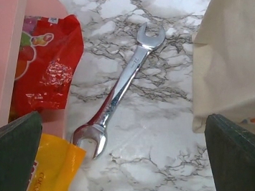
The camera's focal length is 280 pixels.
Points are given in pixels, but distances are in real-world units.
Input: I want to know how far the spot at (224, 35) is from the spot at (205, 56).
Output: 0.080 m
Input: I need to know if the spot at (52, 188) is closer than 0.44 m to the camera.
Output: yes
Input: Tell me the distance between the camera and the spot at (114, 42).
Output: 0.434 m
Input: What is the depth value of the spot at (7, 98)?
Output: 0.219 m
